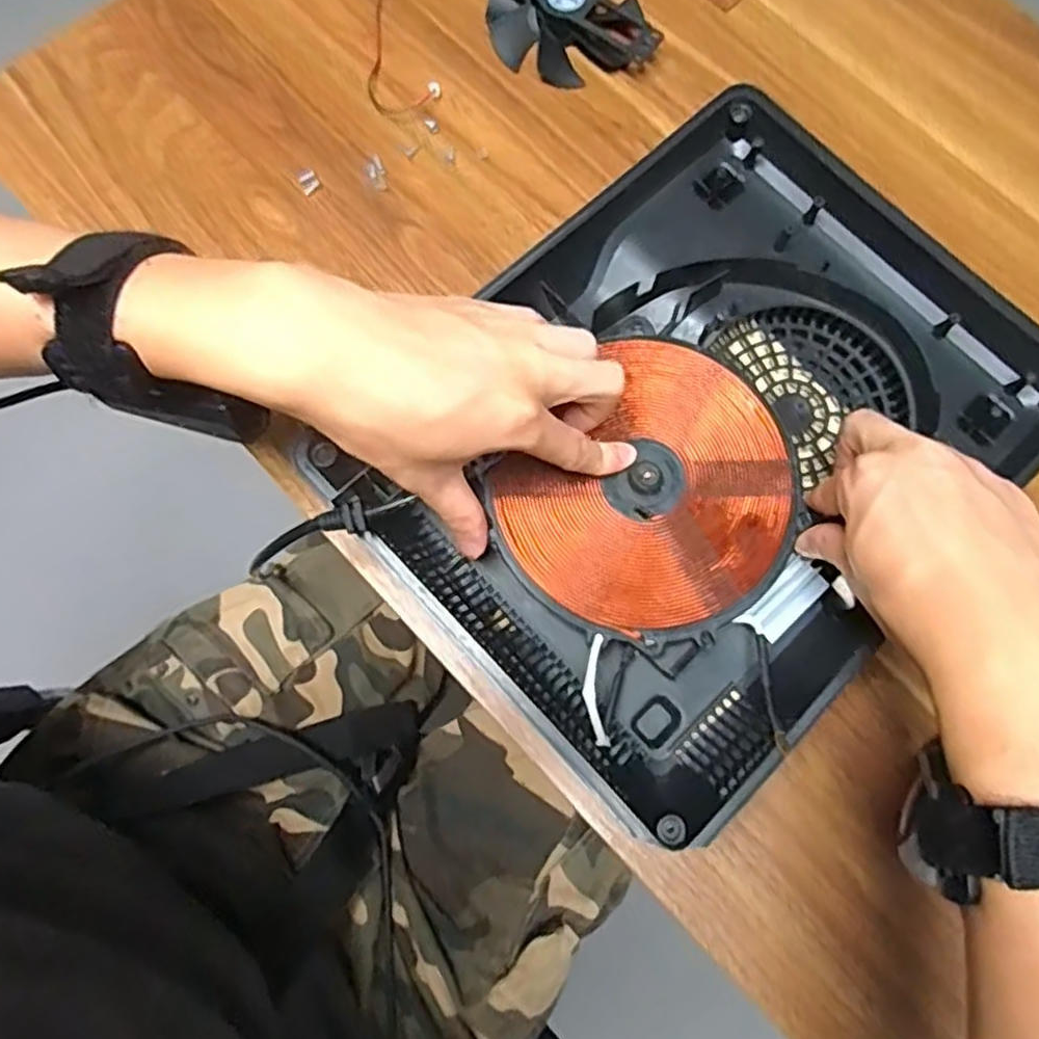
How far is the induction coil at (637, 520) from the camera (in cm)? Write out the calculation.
Endpoints: (752, 387), (553, 603)
Real span ~ 14.9 cm
Apparent span = sqrt((752 - 553)**2 + (603 - 387)**2) = 294 px
Focal length ~ 750 px
Depth = focal length * real span / apparent span = 750 * 14.9 / 294 = 38.0 cm
